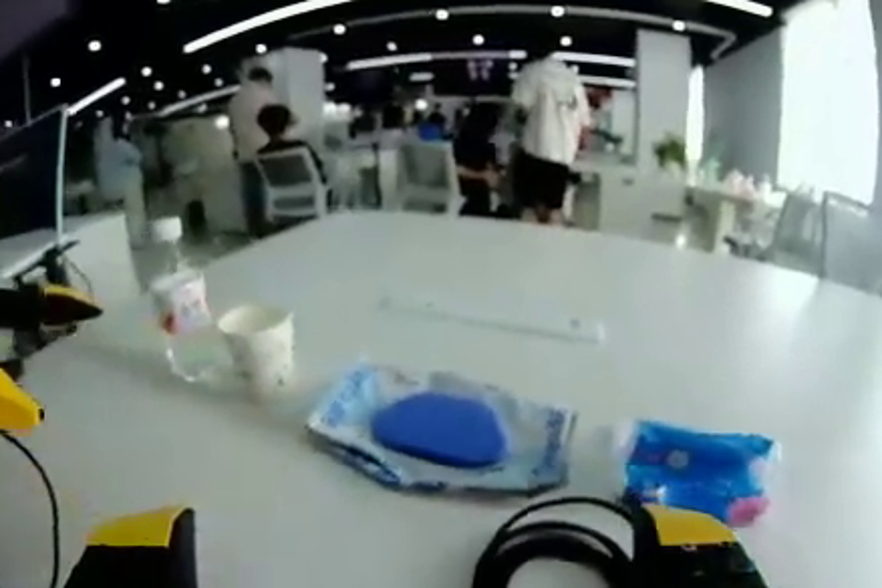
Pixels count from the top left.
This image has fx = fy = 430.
If rows were numbered upward starting from the bottom edge, which of the bottle at pixel (178, 284) or the small blue packet at pixel (343, 421) would be in a lower-numbered row? Format: JSON
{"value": "the small blue packet"}
If a laser pointer held at the small blue packet at pixel (343, 421) put its dot on the bottle at pixel (178, 284), in which direction across the image was it shining, left or right? Format: JSON
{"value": "left"}
To turn away from the paper cup, should the wrist camera pan left or right? Format: JSON
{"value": "right"}
If a marble started at the paper cup and rolled straight toward the right edge of the photo, would it cross the photo's centre line? Format: JSON
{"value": "yes"}
Suppose the camera were aimed squarely at the small blue packet at pixel (343, 421). Which way, right or left, should it pan to center the bottle at pixel (178, 284)? Format: JSON
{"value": "left"}
